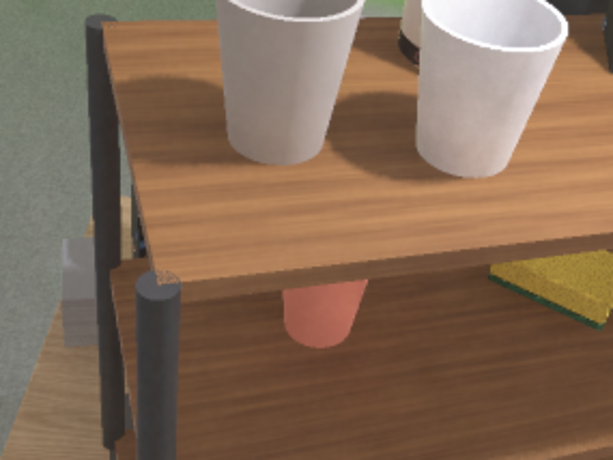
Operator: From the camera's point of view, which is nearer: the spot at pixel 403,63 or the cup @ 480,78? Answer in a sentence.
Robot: Of the spot at pixel 403,63 and the cup @ 480,78, the one in front from the camera's view is the cup @ 480,78.
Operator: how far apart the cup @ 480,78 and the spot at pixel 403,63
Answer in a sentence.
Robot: distance from the cup @ 480,78 to the spot at pixel 403,63 is roughly 5.5 in
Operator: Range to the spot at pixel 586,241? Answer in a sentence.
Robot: The distance between the lens and the spot at pixel 586,241 is 18.3 in.
